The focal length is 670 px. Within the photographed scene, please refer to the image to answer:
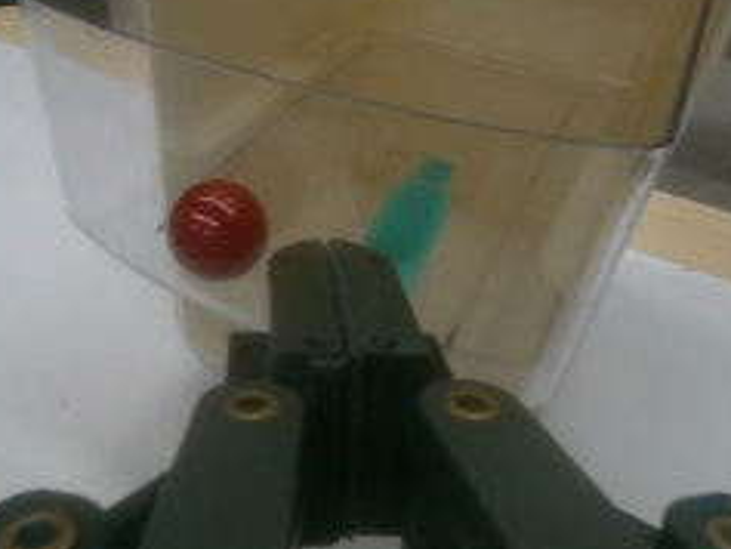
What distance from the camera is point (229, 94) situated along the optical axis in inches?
3.36

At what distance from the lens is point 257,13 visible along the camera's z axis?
210 millimetres

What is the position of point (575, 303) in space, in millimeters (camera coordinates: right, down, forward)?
(33, 5, 116)

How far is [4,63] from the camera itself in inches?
17.47

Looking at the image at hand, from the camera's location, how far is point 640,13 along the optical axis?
0.843 ft

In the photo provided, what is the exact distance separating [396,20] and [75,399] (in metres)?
0.20

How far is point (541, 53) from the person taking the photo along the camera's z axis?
27.7 centimetres

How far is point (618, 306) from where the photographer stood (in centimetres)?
32.2

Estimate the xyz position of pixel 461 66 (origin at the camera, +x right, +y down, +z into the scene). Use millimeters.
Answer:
(39, -87, 284)

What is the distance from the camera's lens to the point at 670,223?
0.41 m

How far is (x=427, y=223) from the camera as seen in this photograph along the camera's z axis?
8.9cm

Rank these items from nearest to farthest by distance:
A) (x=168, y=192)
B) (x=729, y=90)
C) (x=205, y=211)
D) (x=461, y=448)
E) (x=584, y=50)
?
(x=461, y=448), (x=205, y=211), (x=168, y=192), (x=584, y=50), (x=729, y=90)

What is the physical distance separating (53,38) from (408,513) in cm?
9.3

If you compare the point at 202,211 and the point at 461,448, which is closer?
the point at 461,448

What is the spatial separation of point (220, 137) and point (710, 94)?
220.8cm

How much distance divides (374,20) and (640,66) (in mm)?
104

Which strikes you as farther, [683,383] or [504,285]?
[683,383]
